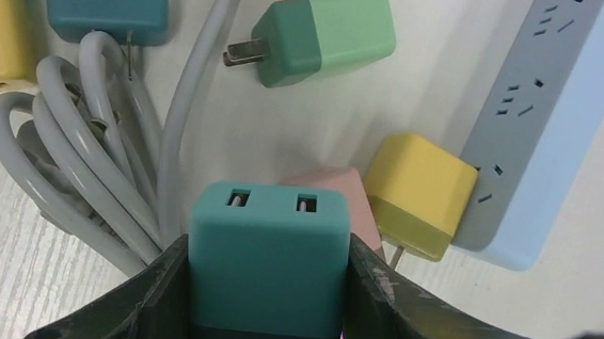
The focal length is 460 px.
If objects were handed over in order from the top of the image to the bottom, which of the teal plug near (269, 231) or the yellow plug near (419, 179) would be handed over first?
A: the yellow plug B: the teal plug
A: the yellow plug
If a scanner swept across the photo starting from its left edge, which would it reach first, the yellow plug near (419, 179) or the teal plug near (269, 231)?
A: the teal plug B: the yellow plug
A: the teal plug
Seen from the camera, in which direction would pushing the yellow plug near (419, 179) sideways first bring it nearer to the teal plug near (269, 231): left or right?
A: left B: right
A: left
